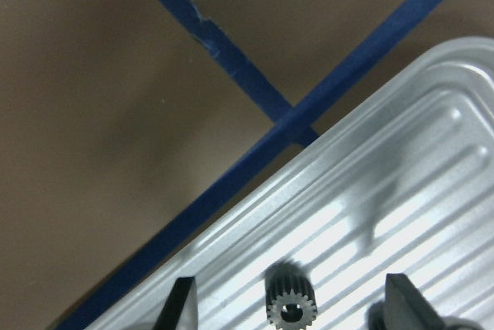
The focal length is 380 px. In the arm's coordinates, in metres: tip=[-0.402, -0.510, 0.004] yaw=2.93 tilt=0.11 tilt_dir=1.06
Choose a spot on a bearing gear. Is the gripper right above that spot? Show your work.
Bearing gear: at (290, 305)
Going straight down, the gripper lands at: (290, 293)
Error right in the picture ~ -0.001 m
Error up in the picture ~ -0.006 m
Picture right, in the arm's axes = (cos(yaw), sin(yaw)) = (cos(2.93), sin(2.93)) = (-0.978, 0.210)
Picture up, in the arm's axes = (-sin(yaw), cos(yaw)) = (-0.210, -0.978)
Move = error right * picture right + error up * picture up = -0.001 * (-0.978, 0.210) + (-0.006) * (-0.210, -0.978) = (0.002, 0.006) m
Goal = tip + move = (-0.402, -0.510) + (0.002, 0.006) = (-0.400, -0.504) m
Length of the move = sqrt(0.002**2 + 0.006**2) = 0.006 m
Lined up (within 0.02 m)? 0.006 < 0.02, so yes
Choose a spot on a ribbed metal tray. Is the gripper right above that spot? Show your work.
Ribbed metal tray: at (425, 161)
Going straight down, the gripper lands at: (290, 293)
Error right in the picture ~ 0.054 m
Error up in the picture ~ 0.055 m
Picture right, in the arm's axes = (cos(yaw), sin(yaw)) = (cos(2.93), sin(2.93)) = (-0.978, 0.210)
Picture up, in the arm's axes = (-sin(yaw), cos(yaw)) = (-0.210, -0.978)
Move = error right * picture right + error up * picture up = 0.054 * (-0.978, 0.210) + 0.055 * (-0.210, -0.978) = (-0.064, -0.042) m
Goal = tip + move = (-0.402, -0.510) + (-0.064, -0.042) = (-0.466, -0.552) m
Length of the move = sqrt((-0.064)**2 + (-0.042)**2) = 0.077 m
Lined up (within 0.02 m)? 0.077 >= 0.02, so no
